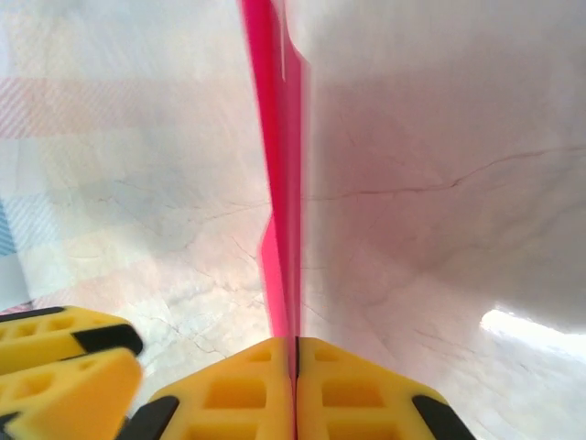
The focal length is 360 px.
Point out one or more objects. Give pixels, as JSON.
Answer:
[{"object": "paper plane", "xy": [278, 174]}]

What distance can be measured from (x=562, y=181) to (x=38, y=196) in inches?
16.87

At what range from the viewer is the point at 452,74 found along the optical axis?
0.093 m

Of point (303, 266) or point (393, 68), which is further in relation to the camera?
point (303, 266)

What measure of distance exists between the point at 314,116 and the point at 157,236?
5.48 inches

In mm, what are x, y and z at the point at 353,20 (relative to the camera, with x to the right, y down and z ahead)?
(19, -60, 106)

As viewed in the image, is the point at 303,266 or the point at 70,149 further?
the point at 70,149

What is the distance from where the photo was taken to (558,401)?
0.098 m

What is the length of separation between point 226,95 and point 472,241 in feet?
0.356

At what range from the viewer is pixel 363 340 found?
0.448ft

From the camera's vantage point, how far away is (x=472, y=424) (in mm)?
116

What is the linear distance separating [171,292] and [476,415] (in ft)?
0.583

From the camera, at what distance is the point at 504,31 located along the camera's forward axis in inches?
3.30

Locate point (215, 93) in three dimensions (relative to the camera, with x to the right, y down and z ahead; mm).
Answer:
(-31, -55, 153)

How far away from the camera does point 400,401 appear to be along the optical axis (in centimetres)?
6.1

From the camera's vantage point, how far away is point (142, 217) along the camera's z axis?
0.749ft

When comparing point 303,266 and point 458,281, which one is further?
point 303,266

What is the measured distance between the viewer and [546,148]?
0.085m
